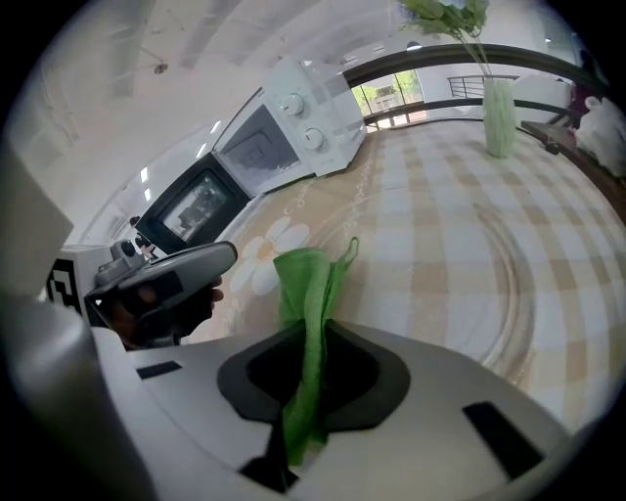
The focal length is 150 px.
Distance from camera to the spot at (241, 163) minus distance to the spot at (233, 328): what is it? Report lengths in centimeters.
Roughly 31.4 cm.
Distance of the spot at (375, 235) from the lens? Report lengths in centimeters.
Roughly 16.2 cm.
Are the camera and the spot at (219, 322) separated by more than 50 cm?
Nope.
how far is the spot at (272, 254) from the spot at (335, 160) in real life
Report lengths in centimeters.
Roughly 23.0 cm.
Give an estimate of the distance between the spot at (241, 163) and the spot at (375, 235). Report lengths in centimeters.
Roughly 58.2 cm.
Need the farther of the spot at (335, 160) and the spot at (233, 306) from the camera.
The spot at (335, 160).
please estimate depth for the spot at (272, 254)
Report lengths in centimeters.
Roughly 24.4 cm.
